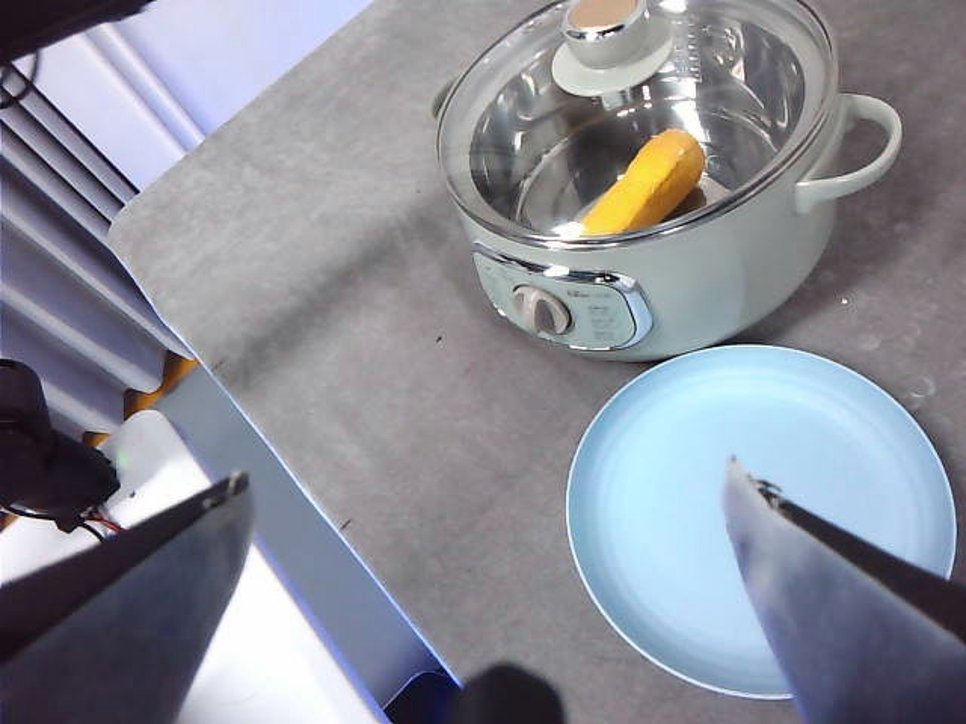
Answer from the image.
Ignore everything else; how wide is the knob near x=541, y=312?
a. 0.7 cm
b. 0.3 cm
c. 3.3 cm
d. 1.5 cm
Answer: c
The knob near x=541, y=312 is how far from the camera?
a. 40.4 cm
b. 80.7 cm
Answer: a
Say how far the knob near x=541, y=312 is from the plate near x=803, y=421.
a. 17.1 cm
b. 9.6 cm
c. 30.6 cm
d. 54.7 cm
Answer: a
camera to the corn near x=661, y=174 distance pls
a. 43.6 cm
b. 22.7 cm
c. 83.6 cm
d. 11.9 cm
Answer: a
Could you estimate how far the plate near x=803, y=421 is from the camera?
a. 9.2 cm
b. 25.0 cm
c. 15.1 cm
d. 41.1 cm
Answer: d
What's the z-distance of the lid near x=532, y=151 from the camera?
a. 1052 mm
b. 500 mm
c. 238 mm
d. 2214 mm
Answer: b
